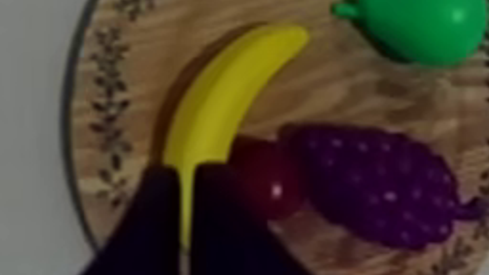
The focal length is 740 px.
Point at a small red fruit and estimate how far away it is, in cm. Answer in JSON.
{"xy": [266, 170], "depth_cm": 41.6}
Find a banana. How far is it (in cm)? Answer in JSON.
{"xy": [232, 81], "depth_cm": 42.0}
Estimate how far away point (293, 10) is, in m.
0.474
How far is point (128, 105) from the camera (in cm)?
43.0
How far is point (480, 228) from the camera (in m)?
0.492
